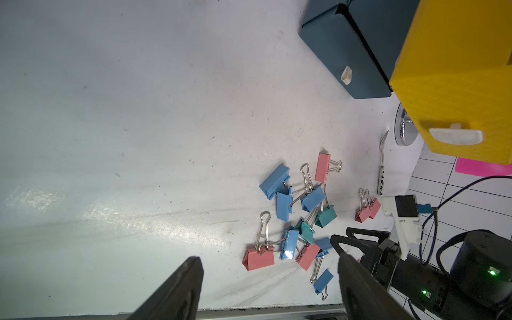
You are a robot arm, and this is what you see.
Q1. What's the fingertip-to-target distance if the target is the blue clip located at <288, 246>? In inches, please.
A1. Around 9.5 inches.

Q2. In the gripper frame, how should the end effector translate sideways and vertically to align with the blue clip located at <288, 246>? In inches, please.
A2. Right 1.7 inches, then down 7.1 inches.

